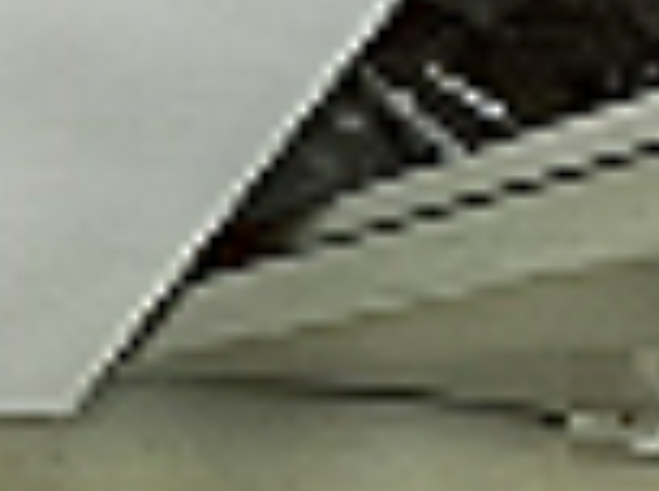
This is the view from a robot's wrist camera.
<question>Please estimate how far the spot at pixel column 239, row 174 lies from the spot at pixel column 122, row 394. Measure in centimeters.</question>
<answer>48.3</answer>
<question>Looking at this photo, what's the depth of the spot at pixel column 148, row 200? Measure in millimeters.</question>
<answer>681</answer>
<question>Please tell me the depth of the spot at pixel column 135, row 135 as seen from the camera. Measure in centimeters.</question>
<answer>63.7</answer>
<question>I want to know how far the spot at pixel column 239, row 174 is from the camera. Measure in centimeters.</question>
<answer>64.1</answer>
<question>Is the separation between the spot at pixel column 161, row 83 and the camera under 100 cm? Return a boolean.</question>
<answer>True</answer>
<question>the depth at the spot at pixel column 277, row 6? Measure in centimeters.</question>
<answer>56.2</answer>
